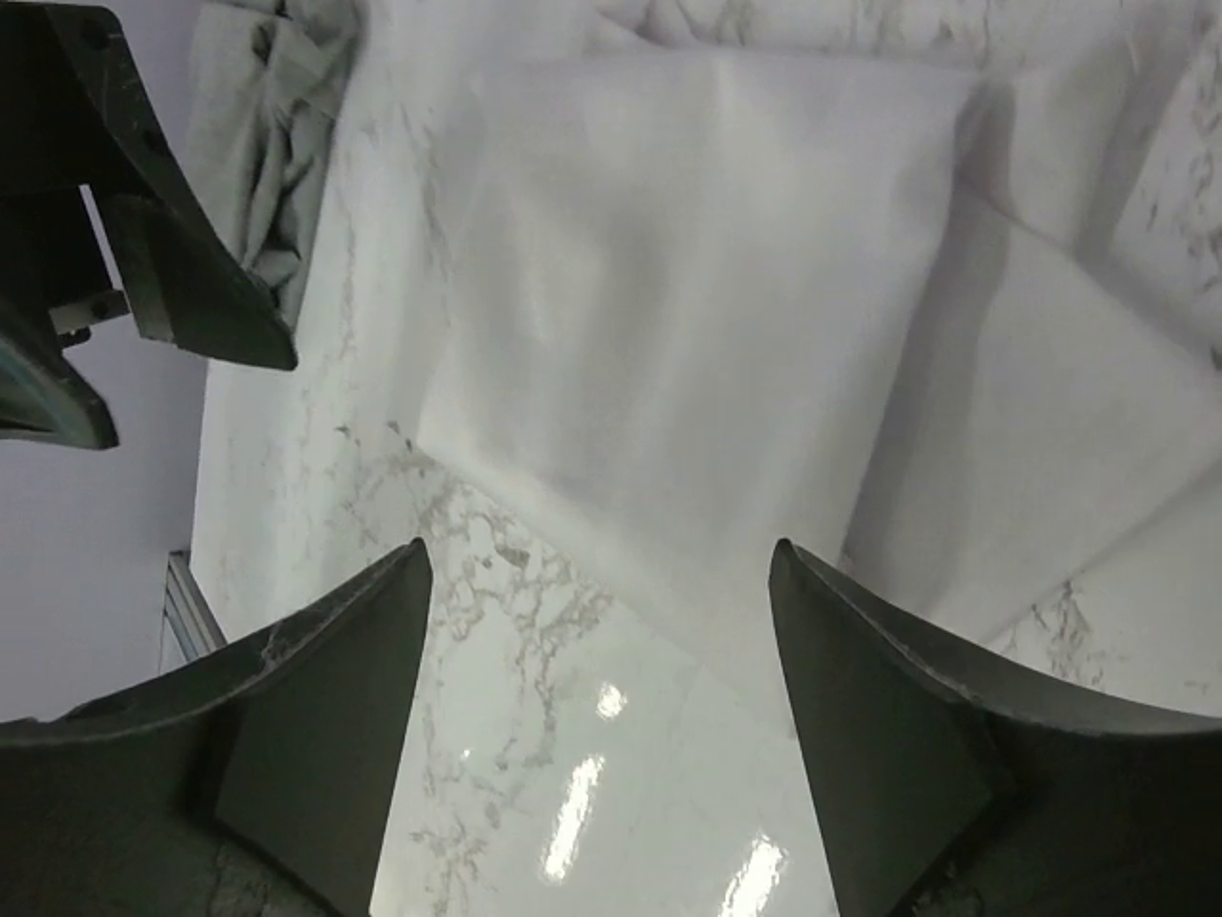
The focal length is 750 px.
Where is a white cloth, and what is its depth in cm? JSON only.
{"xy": [697, 249], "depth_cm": 21.8}
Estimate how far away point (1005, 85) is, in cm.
18.8
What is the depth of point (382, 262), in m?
0.428
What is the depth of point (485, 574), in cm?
36.5
